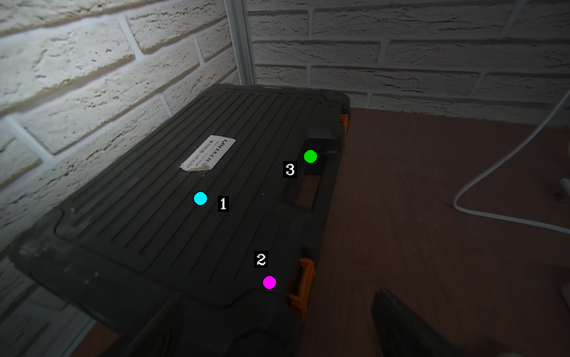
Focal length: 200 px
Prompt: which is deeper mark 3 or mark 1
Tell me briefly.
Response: As for mark 3 and mark 1, the farther away is mark 3.

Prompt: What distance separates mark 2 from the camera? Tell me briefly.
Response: Mark 2 appears at a camera distance of 5.5 inches.

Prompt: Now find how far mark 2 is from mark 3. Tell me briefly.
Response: Mark 2 lies at a distance from mark 3 of about 6.7 inches.

